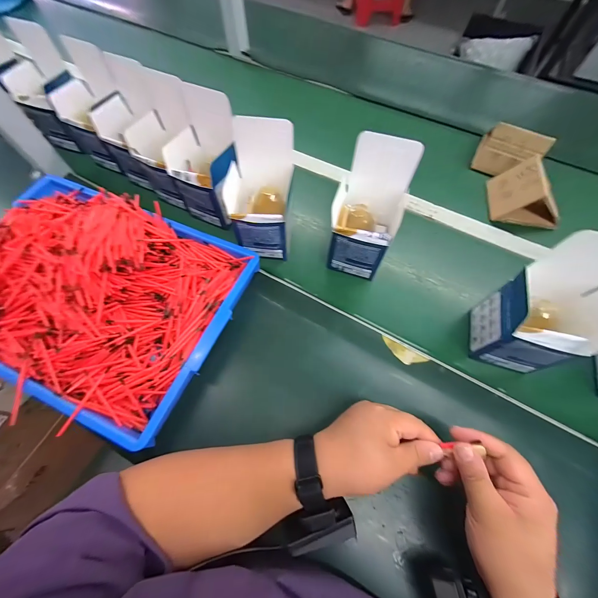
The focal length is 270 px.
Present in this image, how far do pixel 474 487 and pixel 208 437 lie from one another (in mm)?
309

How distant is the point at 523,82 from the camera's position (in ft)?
2.309

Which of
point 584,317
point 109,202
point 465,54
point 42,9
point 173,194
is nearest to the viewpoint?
point 584,317

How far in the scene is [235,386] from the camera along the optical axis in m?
0.392

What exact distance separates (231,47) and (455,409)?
998 millimetres

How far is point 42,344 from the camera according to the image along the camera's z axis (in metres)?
0.326

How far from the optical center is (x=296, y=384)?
0.402 meters

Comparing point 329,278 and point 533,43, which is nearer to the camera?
point 329,278

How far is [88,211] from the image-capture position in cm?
40.0

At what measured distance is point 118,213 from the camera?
15.38 inches

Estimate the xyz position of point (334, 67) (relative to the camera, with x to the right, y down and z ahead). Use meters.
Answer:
(0.099, -0.634, 0.737)

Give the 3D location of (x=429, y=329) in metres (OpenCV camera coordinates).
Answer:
(0.238, 0.056, 0.491)

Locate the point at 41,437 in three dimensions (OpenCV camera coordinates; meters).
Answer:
(-0.652, 0.350, 0.681)

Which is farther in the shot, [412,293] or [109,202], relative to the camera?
[412,293]

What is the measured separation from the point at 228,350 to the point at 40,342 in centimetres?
22.3

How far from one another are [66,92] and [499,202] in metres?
0.818

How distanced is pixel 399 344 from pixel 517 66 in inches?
88.93

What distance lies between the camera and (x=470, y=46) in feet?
5.644

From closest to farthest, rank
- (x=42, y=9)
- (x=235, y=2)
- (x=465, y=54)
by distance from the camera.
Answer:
(x=235, y=2), (x=42, y=9), (x=465, y=54)

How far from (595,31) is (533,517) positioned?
6.827ft

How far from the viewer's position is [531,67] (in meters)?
1.569

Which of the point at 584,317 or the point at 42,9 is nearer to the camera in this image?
the point at 584,317

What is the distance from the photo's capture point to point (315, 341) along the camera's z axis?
0.407 metres
